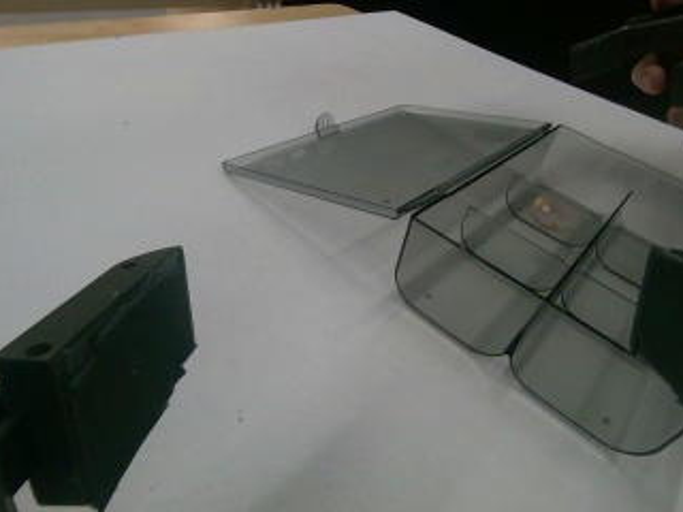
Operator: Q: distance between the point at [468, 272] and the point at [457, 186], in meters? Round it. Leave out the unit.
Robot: 0.05
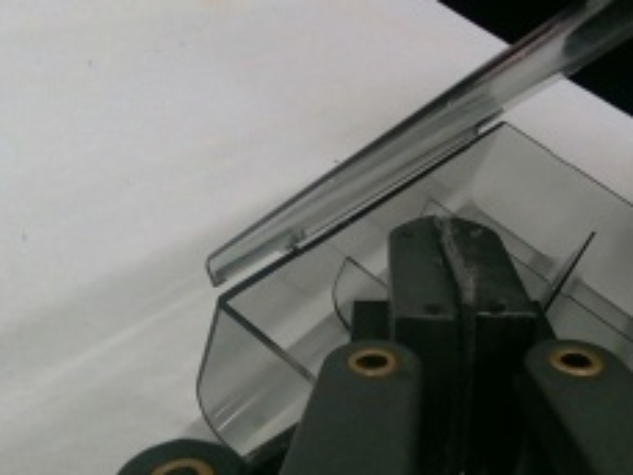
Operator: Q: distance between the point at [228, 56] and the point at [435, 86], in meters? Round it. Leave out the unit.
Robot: 0.14
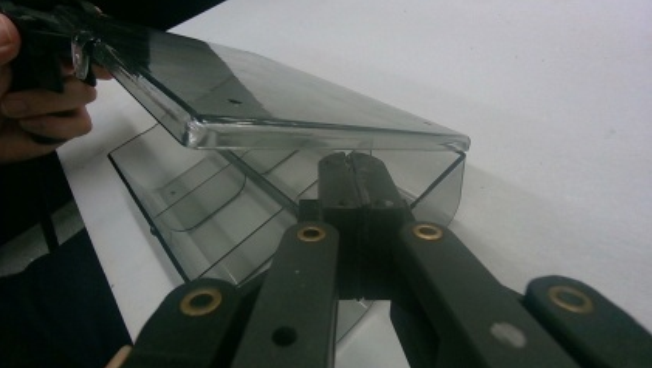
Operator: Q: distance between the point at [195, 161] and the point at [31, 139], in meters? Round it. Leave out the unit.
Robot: 0.14
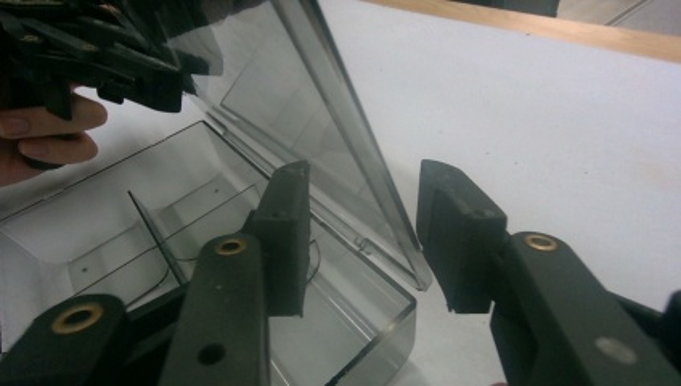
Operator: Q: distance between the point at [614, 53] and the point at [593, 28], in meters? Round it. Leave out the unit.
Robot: 0.11
